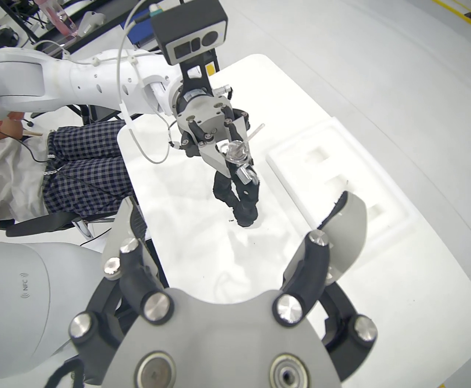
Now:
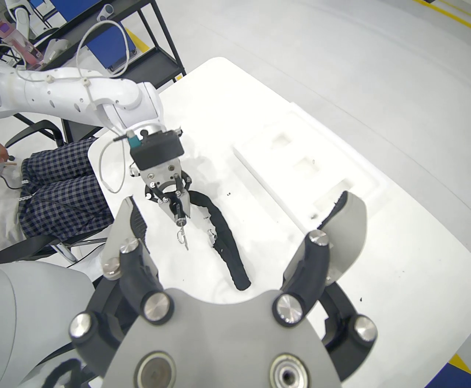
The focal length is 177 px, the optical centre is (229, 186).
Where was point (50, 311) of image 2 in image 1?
[78, 295]
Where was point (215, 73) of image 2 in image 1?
[254, 71]
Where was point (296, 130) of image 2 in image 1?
[333, 146]
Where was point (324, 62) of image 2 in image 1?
[359, 68]
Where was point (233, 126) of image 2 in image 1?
[268, 131]
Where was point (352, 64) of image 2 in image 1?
[387, 74]
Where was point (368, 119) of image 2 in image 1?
[395, 134]
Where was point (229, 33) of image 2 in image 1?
[264, 23]
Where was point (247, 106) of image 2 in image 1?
[284, 112]
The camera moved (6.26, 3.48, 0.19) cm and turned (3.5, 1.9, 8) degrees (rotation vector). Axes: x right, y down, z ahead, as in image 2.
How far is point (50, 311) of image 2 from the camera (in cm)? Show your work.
In image 1: (78, 295)
Lens distortion: too large to triangulate
Depth by eye ≈ 28.8 cm
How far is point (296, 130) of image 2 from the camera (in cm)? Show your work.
In image 1: (333, 146)
Lens distortion: too large to triangulate
Depth by eye ≈ 44.1 cm
